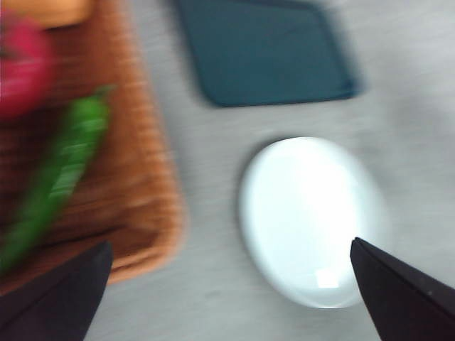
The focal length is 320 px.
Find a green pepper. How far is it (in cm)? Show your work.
Pixel: (84, 124)
Edges: (13, 265), (102, 88)
Apparent size = sqrt((102 - 13)**2 + (265 - 88)**2) = 198 px
True size ~ 14.7 cm
Depth = focal length * true size / apparent size = 320 * 14.7 / 198 = 23.8 cm
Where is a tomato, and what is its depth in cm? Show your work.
Pixel: (25, 57)
Edges: (27, 18), (27, 111)
Apparent size = 111 - 18 = 93 px
True size ~ 6.5 cm
Depth = focal length * true size / apparent size = 320 * 6.5 / 93 = 22.4 cm
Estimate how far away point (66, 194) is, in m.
0.24
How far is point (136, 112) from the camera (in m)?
0.25
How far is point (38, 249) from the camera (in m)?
0.24
